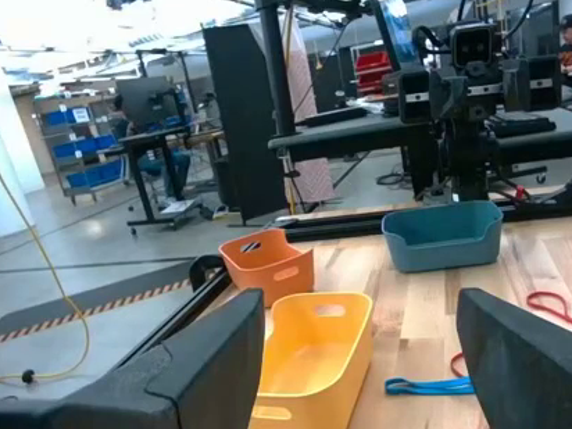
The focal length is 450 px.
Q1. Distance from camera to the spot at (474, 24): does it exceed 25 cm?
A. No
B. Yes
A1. B.

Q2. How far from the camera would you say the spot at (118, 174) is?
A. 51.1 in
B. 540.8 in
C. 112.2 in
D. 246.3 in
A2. D.

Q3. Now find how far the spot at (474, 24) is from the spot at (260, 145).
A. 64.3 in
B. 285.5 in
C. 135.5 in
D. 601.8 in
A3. C.

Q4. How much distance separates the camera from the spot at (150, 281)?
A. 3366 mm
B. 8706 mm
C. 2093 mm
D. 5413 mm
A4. A.

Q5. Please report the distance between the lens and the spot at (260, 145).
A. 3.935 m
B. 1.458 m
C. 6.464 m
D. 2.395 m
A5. A.

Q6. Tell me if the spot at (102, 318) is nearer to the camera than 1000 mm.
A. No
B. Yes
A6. A.

